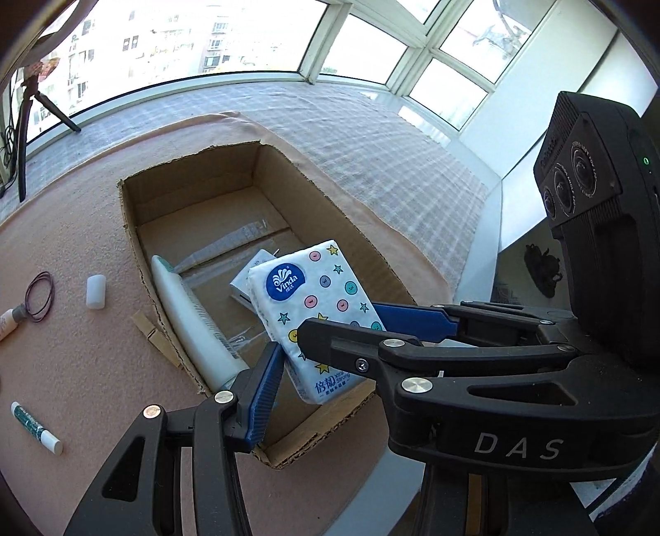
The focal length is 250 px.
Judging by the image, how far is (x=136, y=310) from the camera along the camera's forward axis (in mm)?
171

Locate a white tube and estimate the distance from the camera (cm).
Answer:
(194, 322), 14.3 cm

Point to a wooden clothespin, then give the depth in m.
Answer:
[155,336], 0.160 m

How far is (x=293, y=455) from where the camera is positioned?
11.4 centimetres

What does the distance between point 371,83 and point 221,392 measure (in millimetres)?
1356

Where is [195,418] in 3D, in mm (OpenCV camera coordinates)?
(-42, 43, 63)

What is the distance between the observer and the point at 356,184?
389 mm

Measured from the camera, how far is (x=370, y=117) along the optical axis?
642 millimetres

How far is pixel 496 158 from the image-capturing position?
100.8cm

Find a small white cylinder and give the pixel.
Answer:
[96,291]

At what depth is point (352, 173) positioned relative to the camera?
0.40 m

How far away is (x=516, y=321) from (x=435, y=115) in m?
1.45

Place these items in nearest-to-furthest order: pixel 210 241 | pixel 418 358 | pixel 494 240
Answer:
1. pixel 418 358
2. pixel 210 241
3. pixel 494 240

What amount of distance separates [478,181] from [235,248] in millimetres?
857

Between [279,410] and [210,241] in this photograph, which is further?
[210,241]

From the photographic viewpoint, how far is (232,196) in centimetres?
26.5

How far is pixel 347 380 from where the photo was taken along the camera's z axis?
0.12 metres

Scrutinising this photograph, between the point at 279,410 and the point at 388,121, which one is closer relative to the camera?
the point at 279,410

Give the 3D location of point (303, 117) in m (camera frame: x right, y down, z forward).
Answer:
(-0.059, -0.351, 0.473)

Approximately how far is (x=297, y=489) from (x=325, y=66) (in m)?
1.11

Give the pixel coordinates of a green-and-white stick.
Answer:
(36, 428)
